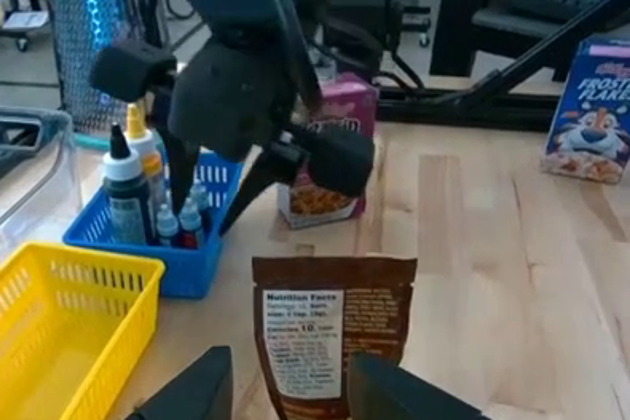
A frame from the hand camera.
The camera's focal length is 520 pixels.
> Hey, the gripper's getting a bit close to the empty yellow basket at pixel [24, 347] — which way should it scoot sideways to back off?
Right.
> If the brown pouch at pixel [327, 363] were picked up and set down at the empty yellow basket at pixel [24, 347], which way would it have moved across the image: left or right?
Left.
